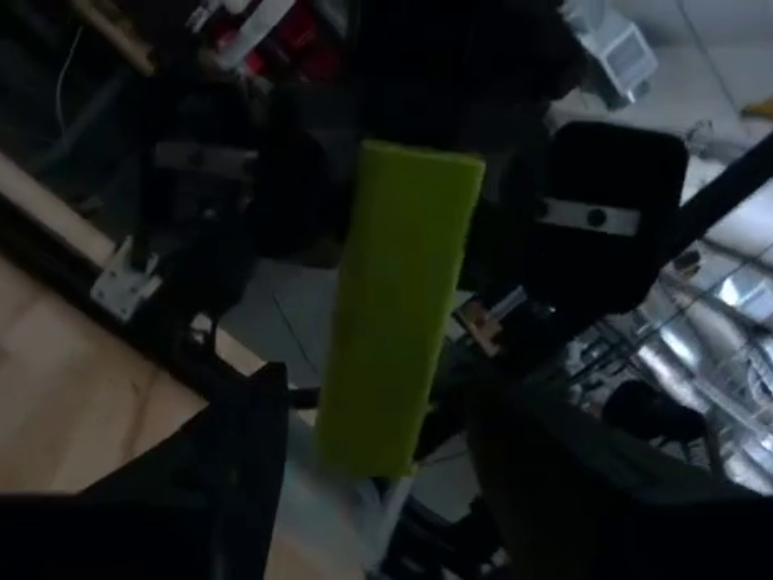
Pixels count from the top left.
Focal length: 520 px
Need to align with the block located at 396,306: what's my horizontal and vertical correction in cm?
right: 0.5, then up: 1.5
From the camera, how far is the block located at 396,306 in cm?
11.1
